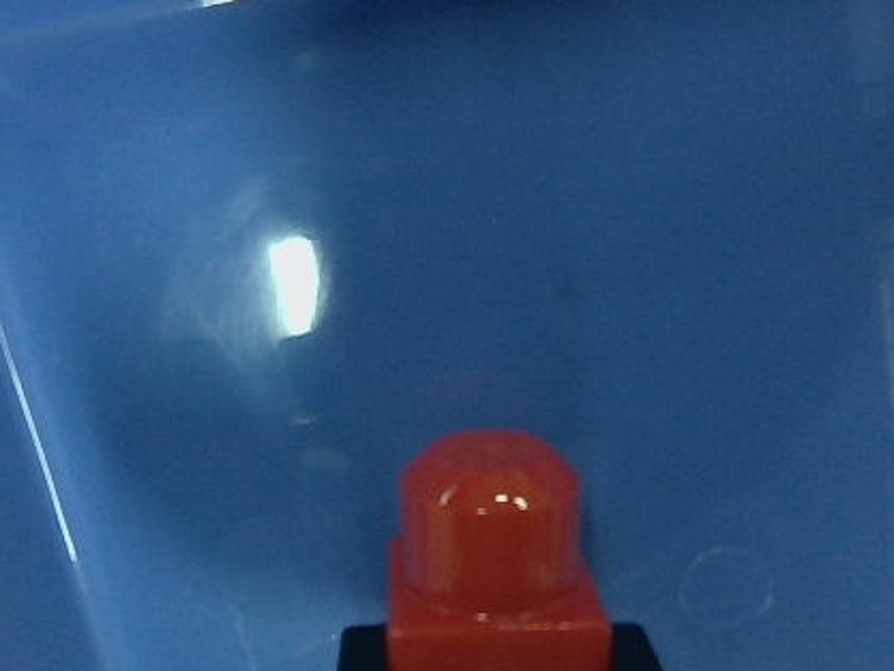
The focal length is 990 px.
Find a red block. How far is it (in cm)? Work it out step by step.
Pixel: (496, 635)
Endpoints: (386, 635), (612, 635)
Span in the image = 612 - 386 = 226 px
True span ≈ 3.1 cm
Distance from the camera = focal length · true span / span in the image = 990 · 3.1 / 226 = 13.6 cm
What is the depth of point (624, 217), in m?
0.175
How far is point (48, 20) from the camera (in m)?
0.164
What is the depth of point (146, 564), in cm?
18.9
